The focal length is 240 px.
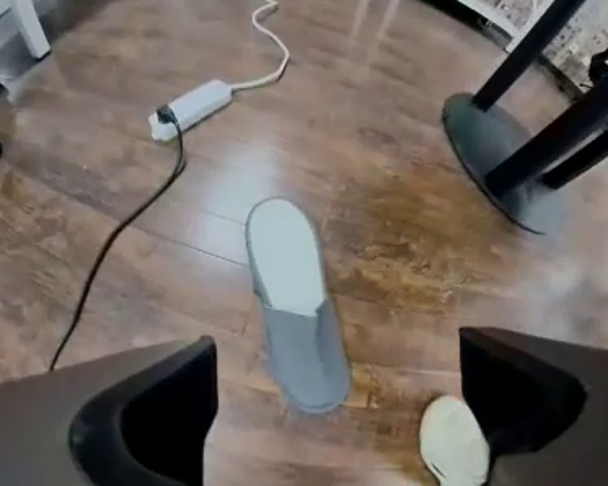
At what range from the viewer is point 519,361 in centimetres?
6.3

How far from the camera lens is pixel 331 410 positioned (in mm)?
296

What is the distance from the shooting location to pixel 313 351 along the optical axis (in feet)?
0.987

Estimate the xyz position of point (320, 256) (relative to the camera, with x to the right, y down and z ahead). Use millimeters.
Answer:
(23, 20, 343)

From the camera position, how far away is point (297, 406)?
29.2cm

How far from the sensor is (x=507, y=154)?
1.803 feet

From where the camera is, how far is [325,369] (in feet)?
0.977

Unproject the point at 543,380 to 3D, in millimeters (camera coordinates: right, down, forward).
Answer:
(70, 45, 50)

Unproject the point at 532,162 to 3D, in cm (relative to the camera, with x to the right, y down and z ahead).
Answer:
(51.7, -17.6, 40.3)

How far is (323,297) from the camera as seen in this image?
32.6cm

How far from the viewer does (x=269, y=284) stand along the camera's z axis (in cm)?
31.6

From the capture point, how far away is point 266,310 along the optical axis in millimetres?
315
